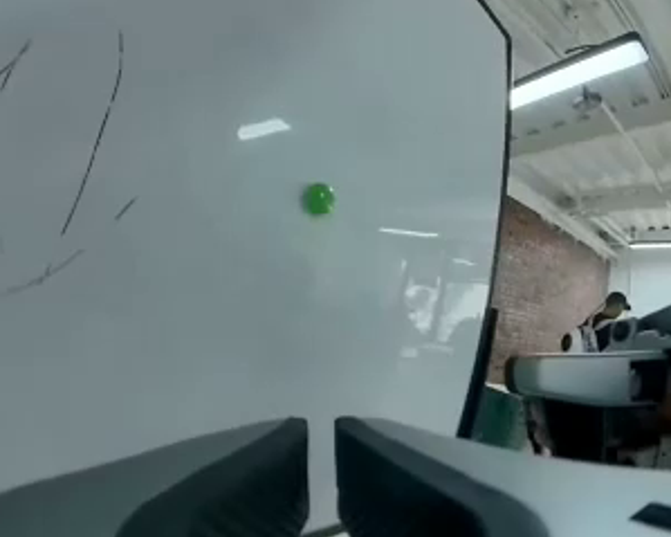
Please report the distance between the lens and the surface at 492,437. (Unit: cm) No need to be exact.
281 cm
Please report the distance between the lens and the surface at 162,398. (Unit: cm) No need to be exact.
25 cm
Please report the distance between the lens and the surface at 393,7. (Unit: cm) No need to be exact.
38 cm
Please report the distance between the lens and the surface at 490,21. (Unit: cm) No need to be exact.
57 cm
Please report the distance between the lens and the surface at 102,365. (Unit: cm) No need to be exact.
22 cm
